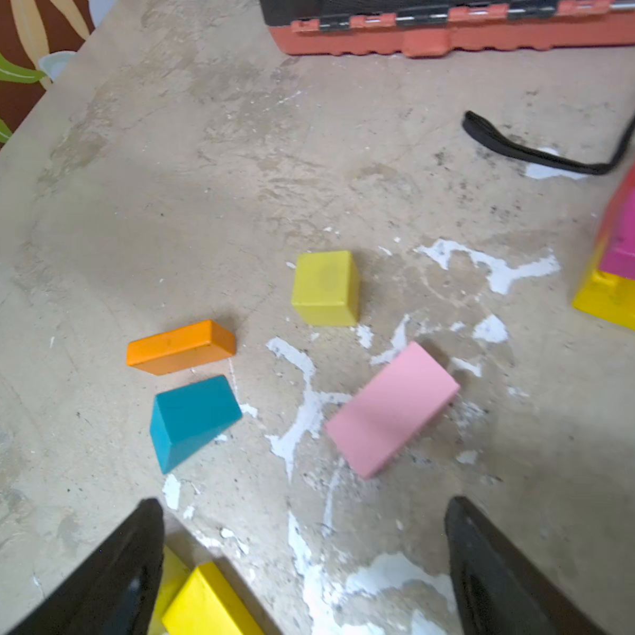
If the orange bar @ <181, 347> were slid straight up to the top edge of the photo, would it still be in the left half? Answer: Yes
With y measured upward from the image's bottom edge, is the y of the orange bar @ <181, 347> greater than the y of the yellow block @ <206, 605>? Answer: Yes
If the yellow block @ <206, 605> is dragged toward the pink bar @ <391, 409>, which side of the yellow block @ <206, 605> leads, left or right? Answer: Right
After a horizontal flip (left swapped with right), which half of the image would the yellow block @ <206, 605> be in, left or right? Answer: Right
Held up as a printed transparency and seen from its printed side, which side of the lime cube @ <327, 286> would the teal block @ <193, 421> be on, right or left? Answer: Left
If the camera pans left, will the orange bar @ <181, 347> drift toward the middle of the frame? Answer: Yes
